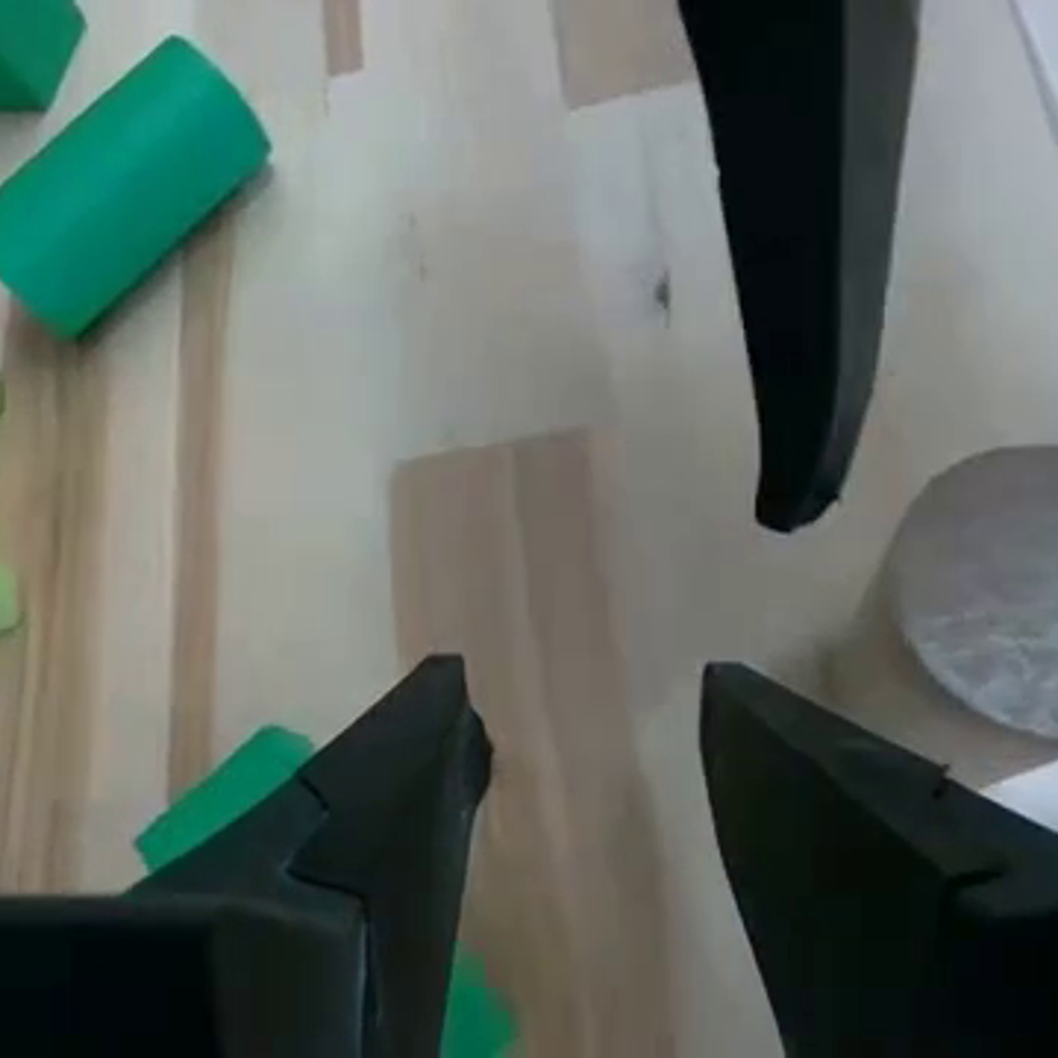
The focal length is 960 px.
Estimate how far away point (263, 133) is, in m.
0.200
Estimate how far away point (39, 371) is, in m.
0.206
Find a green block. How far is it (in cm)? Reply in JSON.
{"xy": [142, 166], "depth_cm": 18.9}
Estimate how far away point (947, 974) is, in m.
0.058
